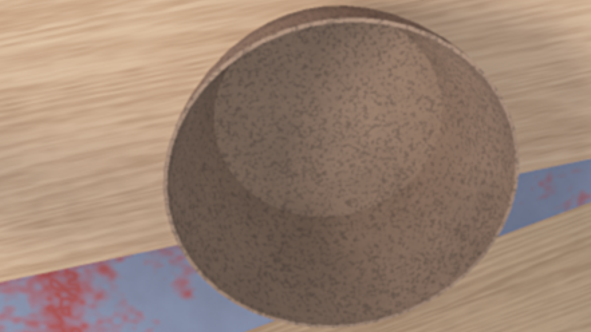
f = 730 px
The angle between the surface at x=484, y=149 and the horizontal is 77°.
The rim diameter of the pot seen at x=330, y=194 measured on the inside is 17.4 centimetres.
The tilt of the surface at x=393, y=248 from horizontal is 75°.
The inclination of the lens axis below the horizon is 60°.
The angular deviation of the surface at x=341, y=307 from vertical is 8°.
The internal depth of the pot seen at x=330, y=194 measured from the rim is 7.9 centimetres.
